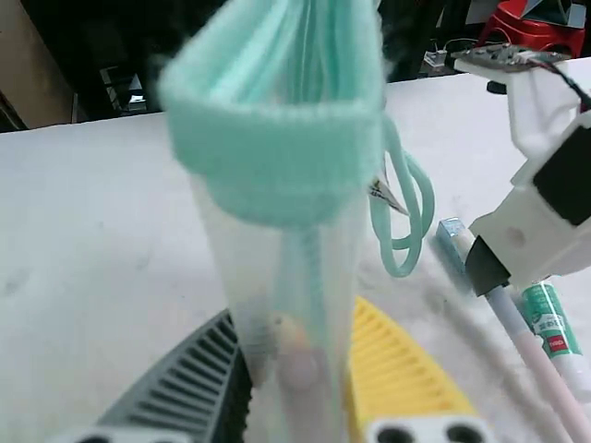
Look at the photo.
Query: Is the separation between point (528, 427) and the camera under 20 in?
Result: Yes
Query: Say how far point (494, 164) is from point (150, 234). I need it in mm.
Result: Roughly 305 mm.
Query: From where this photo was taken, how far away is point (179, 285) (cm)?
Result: Estimated at 28.8 cm.
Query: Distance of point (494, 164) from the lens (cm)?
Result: Somewhere near 38.0 cm.
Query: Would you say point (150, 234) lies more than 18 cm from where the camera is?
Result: Yes
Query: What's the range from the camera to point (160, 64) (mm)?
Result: 551 mm or so.
